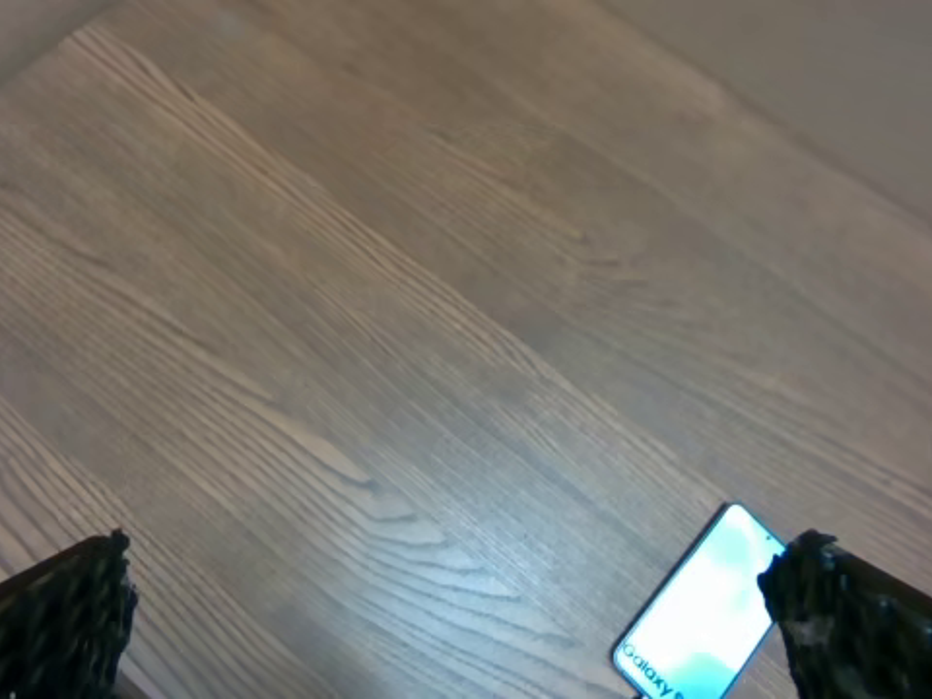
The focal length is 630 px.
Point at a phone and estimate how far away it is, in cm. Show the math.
Position in the image: (684, 651)
Opposite edges: (668, 581), (757, 650)
Span in the image = √((757 - 668)² + (650 - 581)²) = 113 px
Physical span ≈ 8.0 cm
Distance from the camera = focal length · physical span / span in the image = 630 · 8.0 / 113 = 44.6 cm
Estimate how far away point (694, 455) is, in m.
0.502
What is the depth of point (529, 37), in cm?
63.0
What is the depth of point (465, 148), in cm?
57.2
